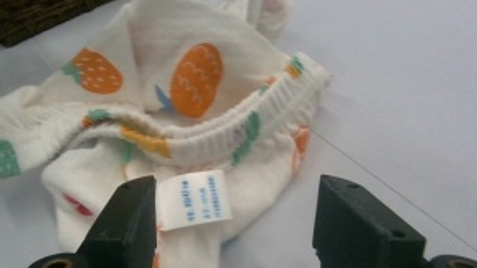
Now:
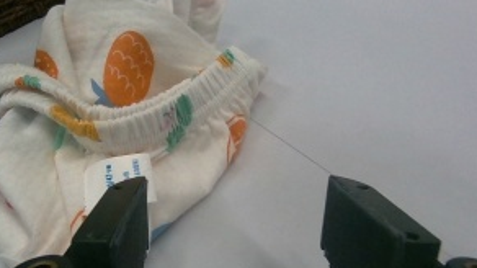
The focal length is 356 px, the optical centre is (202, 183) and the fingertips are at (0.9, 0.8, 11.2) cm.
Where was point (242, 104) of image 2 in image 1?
[306, 116]
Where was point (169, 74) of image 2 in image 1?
[235, 83]
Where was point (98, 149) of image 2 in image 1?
[166, 163]
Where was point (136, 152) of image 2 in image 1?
[206, 168]
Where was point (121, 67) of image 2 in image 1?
[191, 79]
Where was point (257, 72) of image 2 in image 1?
[323, 81]
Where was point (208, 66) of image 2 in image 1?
[276, 76]
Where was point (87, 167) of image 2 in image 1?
[160, 182]
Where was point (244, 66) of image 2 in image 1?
[311, 75]
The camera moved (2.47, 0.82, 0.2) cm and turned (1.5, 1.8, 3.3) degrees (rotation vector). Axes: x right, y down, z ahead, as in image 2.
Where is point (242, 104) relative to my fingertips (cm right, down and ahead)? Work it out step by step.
Match in image 1: (306, 116)
Lens distortion: small
With the camera's turn undone = (306, 116) rotated by (-1.5, -1.8, -3.3) degrees = (290, 121)
Disparity in x = 290 - 242 = 48 px
Pixels from centre = 290 - 202 = 88 px
Depth = (focal length * move right - pixels from centre * move ahead) / disparity = (356 * 2.47 - 88 * 0.2) / 48 = (879.32 - 17.6) / 48 = 861.72 / 48 = 18.0 cm
Right of the camera = (x - centre x) * depth / focal length = (242 - 202) * 18.0 / 356 = 2.0 cm
Down from the camera = (y - centre y) * depth / focal length = (104 - 183) * 18.0 / 356 = -4.0 cm
From the fingertips = (right, down, depth) - fingertips = (2.0, -4.0, 18.0) - (0.9, 0.8, 11.2) = (1.1, -4.8, 6.8) cm
Between the fingers? no
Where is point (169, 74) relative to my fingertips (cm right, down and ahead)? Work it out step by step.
Match in image 1: (235, 83)
Lens distortion: small
With the camera's turn undone = (235, 83) rotated by (-1.5, -1.8, -3.3) degrees = (218, 92)
Disparity in x = 218 - 169 = 49 px
Pixels from centre = 218 - 202 = 16 px
Depth = (focal length * move right - pixels from centre * move ahead) / disparity = (356 * 2.47 - 16 * 0.2) / 49 = (879.32 - 3.2) / 49 = 876.12 / 49 = 17.9 cm
Right of the camera = (x - centre x) * depth / focal length = (169 - 202) * 17.9 / 356 = -1.7 cm
Down from the camera = (y - centre y) * depth / focal length = (74 - 183) * 17.9 / 356 = -5.5 cm
From the fingertips = (right, down, depth) - fingertips = (-1.7, -5.5, 17.9) - (0.9, 0.8, 11.2) = (-2.6, -6.3, 6.7) cm
Between the fingers? no
